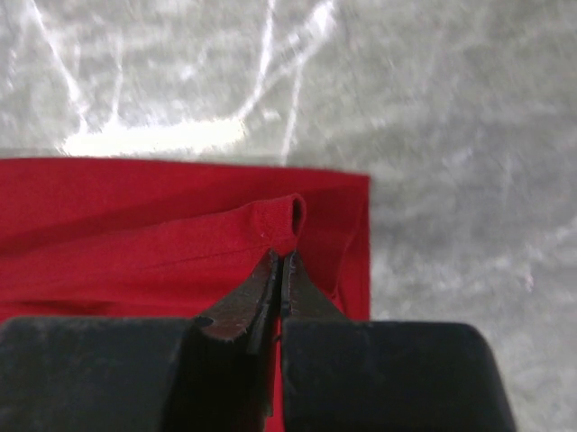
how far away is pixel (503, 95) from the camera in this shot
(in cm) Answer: Approximately 18.5 cm.
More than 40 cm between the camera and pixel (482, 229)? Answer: Nope.
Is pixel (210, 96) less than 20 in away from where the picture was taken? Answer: Yep.
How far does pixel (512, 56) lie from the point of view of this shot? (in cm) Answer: Approximately 18.1 cm.
